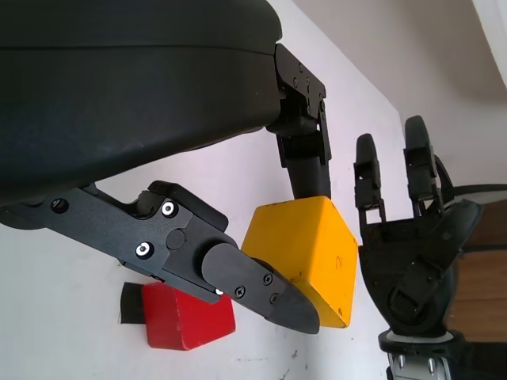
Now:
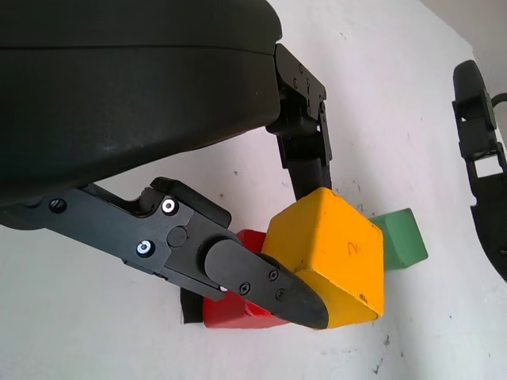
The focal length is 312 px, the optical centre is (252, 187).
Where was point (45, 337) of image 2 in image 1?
out of view
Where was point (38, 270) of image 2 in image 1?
out of view
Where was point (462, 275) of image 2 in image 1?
[366, 304]
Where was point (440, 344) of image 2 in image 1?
[340, 361]
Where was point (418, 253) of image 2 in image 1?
hidden
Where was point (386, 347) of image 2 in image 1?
[293, 359]
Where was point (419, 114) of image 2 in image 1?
[344, 164]
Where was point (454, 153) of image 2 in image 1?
hidden
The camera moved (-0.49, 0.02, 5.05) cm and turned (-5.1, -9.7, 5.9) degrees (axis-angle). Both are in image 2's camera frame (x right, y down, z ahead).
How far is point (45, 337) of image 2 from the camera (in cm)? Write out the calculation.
In image 1: out of view, so can't triangulate
Depth ~ 14.8 cm
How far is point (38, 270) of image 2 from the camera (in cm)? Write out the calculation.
In image 1: out of view, so can't triangulate
Depth ~ 15.5 cm
